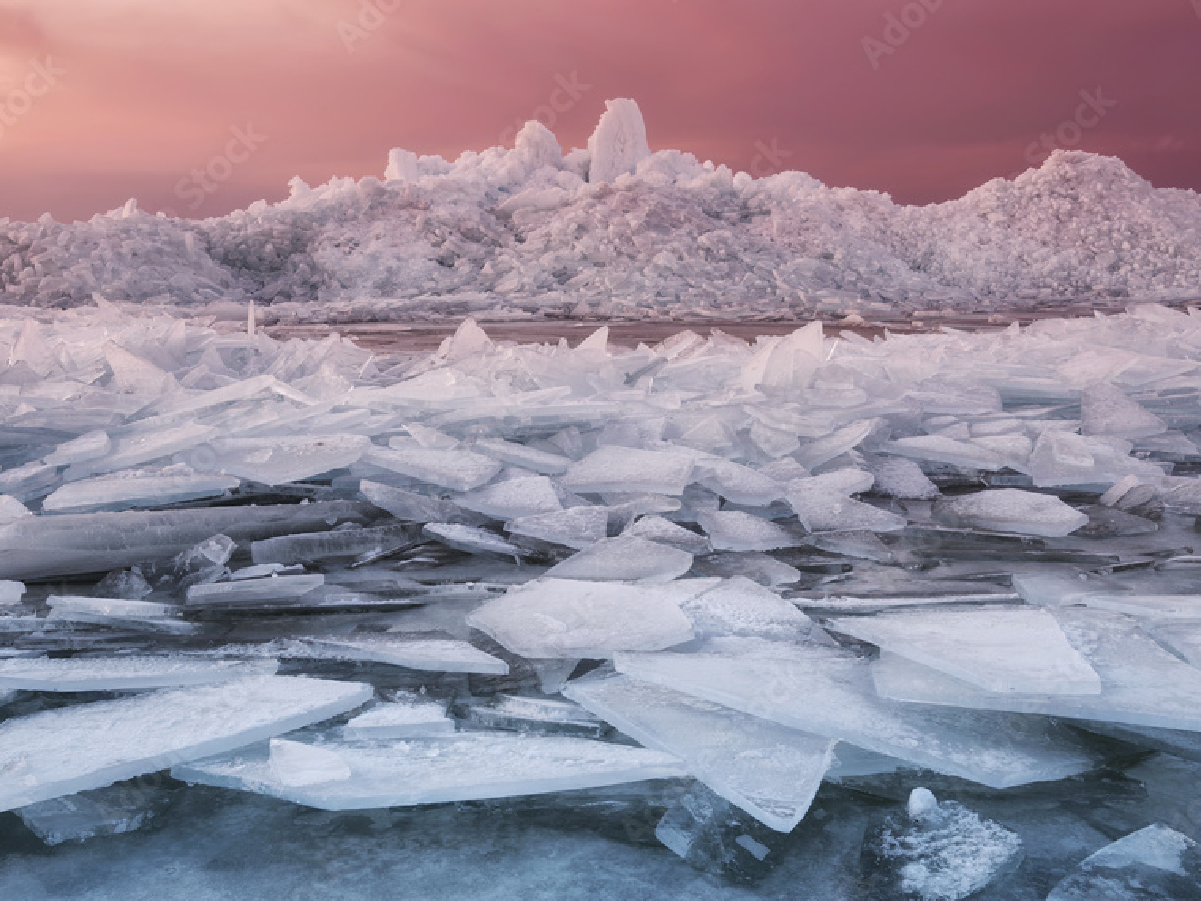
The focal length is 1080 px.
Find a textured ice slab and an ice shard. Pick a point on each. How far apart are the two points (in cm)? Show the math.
Textured ice slab: pixel (443, 770), depth ≈ 167.6 cm
Ice shard: pixel (106, 748), depth ≈ 173.2 cm
Gap across the image ≈ 54.8 cm
Depth gap = 173.2 - 167.6 = 5.6 cm
Straight-line distance = √(gap across the image² + depth gap²) = √(54.8² + 5.6²) = 55.1 cm
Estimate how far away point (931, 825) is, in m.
1.611
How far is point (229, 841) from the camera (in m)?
1.618
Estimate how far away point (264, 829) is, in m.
1.646
